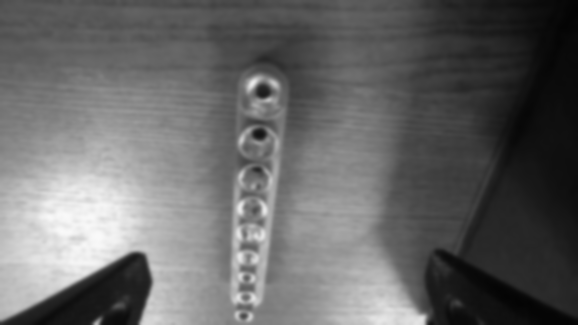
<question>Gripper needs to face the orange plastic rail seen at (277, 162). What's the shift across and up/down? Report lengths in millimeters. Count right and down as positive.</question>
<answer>(-4, -22)</answer>
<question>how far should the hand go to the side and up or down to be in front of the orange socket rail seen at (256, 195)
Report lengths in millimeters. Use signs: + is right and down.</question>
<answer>(-12, -11)</answer>
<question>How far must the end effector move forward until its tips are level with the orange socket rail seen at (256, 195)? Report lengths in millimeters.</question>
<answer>25</answer>
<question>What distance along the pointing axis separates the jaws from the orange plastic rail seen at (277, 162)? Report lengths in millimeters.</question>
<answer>32</answer>
